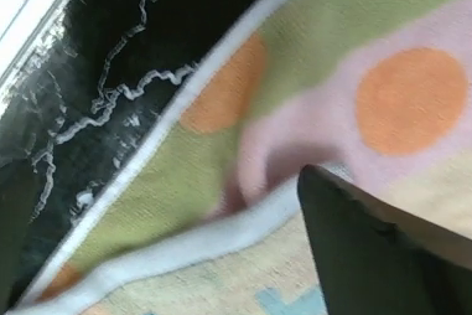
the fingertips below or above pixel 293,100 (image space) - Below
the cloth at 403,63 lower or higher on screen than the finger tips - Higher
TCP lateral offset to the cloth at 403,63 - Right by 89 mm
